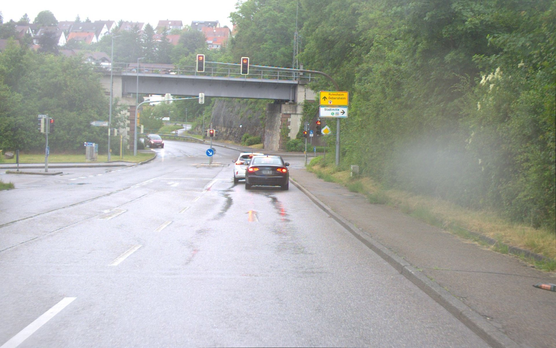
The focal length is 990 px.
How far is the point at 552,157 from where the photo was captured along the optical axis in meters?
17.8

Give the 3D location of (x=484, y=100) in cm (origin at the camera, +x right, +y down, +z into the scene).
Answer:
(519, -173, 2470)

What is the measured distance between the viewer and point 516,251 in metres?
16.1

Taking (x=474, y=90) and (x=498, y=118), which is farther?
(x=474, y=90)

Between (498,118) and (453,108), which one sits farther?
(453,108)

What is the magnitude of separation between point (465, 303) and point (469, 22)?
1785 centimetres

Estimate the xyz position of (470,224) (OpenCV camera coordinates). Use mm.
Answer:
(4052, 1128, 20685)

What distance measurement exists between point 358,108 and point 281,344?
4764 centimetres

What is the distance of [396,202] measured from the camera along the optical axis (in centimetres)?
2979

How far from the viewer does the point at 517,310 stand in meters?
9.59

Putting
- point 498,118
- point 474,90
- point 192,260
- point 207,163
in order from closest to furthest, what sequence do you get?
1. point 192,260
2. point 498,118
3. point 474,90
4. point 207,163

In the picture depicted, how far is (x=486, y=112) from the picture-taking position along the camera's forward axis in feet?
74.3

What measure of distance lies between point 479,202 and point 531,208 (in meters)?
3.97

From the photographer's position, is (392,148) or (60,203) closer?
(60,203)

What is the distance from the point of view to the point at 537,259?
15.2 m

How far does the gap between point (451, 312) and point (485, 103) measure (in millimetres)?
14363

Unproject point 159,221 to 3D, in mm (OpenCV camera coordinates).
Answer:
(-2602, 1124, 22133)

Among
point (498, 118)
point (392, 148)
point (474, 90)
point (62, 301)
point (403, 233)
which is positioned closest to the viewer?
point (62, 301)

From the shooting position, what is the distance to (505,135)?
20.9m

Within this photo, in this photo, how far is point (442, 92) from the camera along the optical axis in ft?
97.5

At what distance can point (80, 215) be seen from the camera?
23373 mm

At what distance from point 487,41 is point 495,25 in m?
0.56

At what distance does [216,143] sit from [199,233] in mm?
56595
